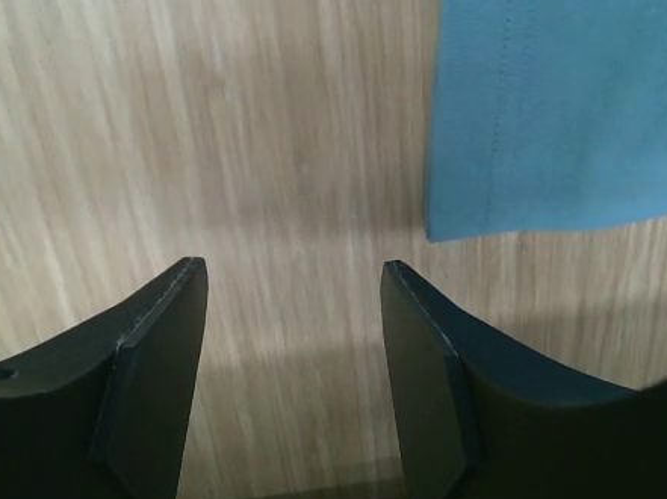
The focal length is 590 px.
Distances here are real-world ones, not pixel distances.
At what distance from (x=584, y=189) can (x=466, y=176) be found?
1.52 inches

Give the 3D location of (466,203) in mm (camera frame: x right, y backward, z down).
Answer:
(41, -187, -15)

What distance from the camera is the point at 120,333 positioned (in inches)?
3.72

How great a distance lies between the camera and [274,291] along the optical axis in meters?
0.197

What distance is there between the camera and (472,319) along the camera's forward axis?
107 millimetres

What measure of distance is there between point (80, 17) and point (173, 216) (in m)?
0.063

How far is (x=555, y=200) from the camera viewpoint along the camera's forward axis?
19.0 centimetres

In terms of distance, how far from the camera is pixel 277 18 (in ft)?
0.506

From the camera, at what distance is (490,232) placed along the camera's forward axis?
19.4 centimetres

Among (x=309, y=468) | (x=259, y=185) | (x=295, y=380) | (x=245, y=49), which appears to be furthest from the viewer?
(x=309, y=468)

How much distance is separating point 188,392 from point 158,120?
0.256 feet

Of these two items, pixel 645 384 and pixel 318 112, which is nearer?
pixel 318 112

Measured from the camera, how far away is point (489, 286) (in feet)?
0.671

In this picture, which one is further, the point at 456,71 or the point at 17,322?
the point at 17,322

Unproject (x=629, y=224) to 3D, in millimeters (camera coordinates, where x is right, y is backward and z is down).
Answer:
(97, -198, -8)

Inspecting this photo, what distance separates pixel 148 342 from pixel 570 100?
14.0 cm

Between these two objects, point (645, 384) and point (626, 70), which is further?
point (645, 384)

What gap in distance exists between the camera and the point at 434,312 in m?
0.109

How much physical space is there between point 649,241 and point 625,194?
0.074 ft

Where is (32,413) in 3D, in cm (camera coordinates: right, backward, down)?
(-2.9, -5.6, 1.6)

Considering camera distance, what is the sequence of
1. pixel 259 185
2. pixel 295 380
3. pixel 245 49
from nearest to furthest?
1. pixel 245 49
2. pixel 259 185
3. pixel 295 380

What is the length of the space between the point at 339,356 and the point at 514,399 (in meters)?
0.152

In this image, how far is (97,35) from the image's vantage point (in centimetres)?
15.1
